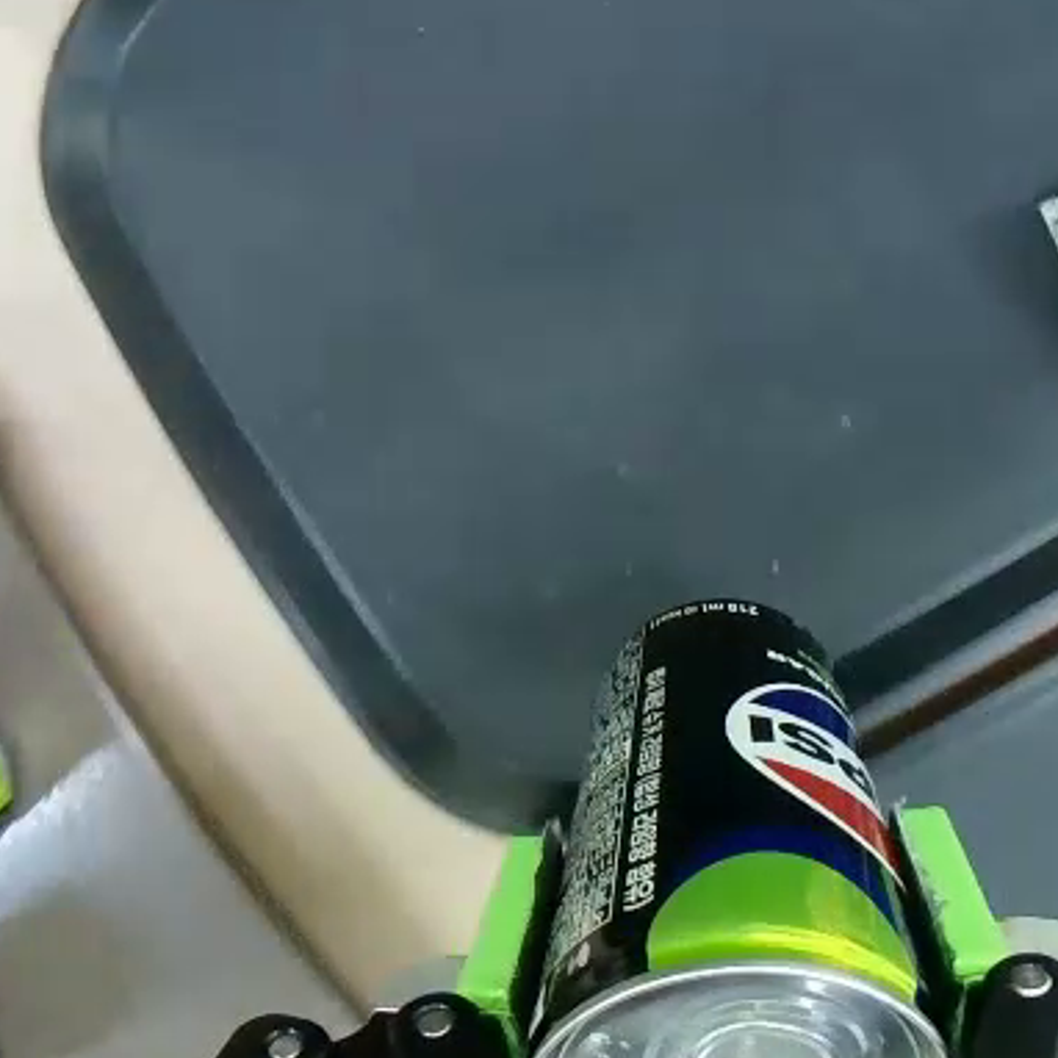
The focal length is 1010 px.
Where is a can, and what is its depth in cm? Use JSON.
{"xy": [738, 1045], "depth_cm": 10.2}
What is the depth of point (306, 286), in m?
0.224
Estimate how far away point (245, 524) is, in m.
0.235
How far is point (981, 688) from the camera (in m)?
0.254
